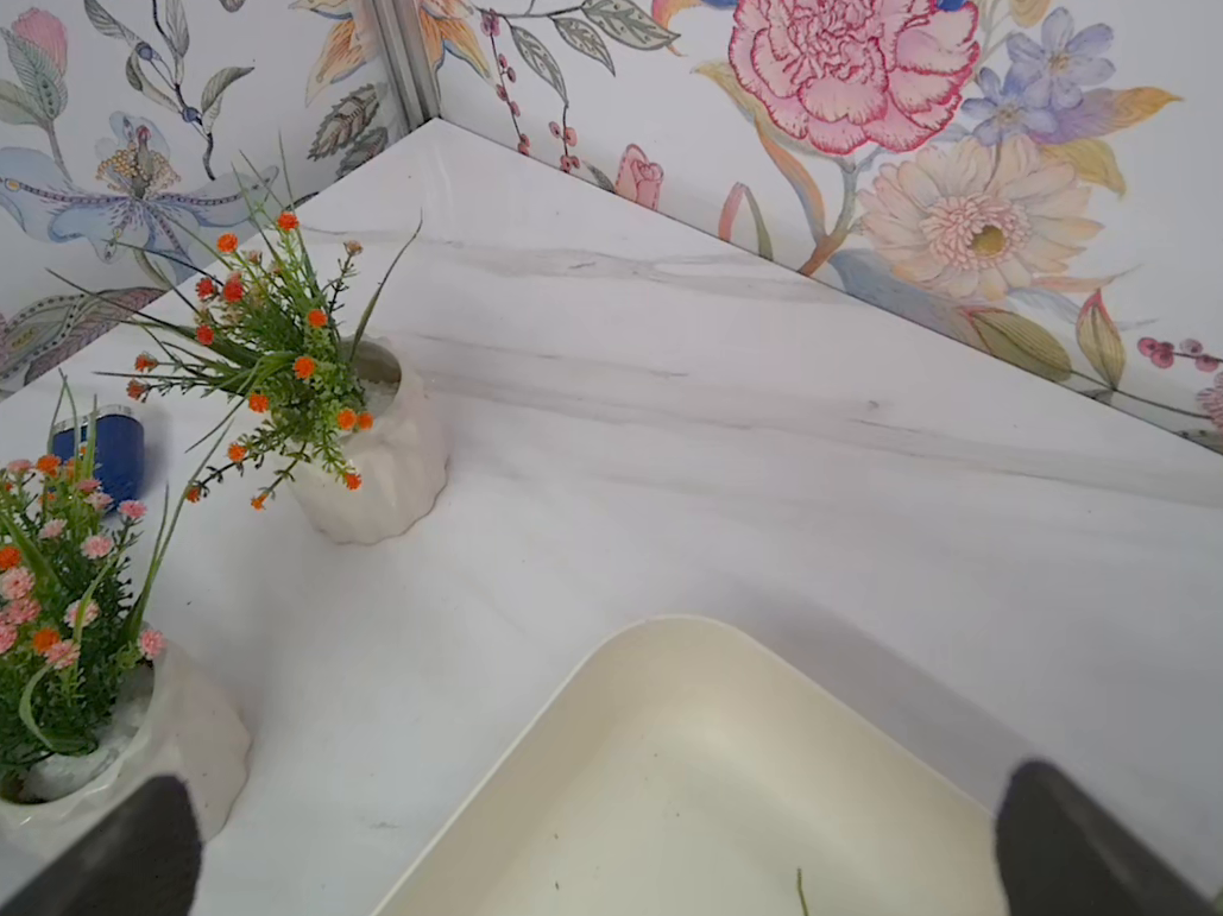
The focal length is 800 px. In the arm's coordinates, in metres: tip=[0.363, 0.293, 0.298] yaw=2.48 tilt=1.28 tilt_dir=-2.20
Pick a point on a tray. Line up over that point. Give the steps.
Tray: at (599, 898)
Spot straight below the gripper: below the picture
Error right in the picture ≈ -0.026 m
Error up in the picture ≈ 0.071 m
Picture right, in the arm's axes = (cos(yaw), sin(yaw)) = (cos(2.48), sin(2.48)) = (-0.789, 0.614)
Picture up, in the arm's axes = (-sin(yaw), cos(yaw)) = (-0.614, -0.789)
Move = error right · picture right + error up · picture up = -0.026 · (-0.789, 0.614) + 0.071 · (-0.614, -0.789) = (-0.023, -0.072) m
Goal = tip + move = (0.363, 0.293) + (-0.023, -0.072) = (0.340, 0.221) m
Length of the move = √((-0.023)² + (-0.072)²) = 0.076 m
Lined up to begin with (within 0.02 m)? 0.076 ≥ 0.02, so no
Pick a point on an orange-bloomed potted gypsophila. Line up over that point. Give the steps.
Orange-bloomed potted gypsophila: at (345, 403)
Spot straight below the gripper: below the picture
Error right in the picture ≈ -0.140 m
Error up in the picture ≈ 0.245 m
Picture right, in the arm's axes = (cos(yaw), sin(yaw)) = (cos(2.48), sin(2.48)) = (-0.789, 0.614)
Picture up, in the arm's axes = (-sin(yaw), cos(yaw)) = (-0.614, -0.789)
Move = error right · picture right + error up · picture up = -0.140 · (-0.789, 0.614) + 0.245 · (-0.614, -0.789) = (-0.040, -0.279) m
Goal = tip + move = (0.363, 0.293) + (-0.040, -0.279) = (0.323, 0.014) m
Length of the move = √((-0.040)² + (-0.279)²) = 0.282 m
Lined up to begin with (within 0.02 m)? 0.282 ≥ 0.02, so no
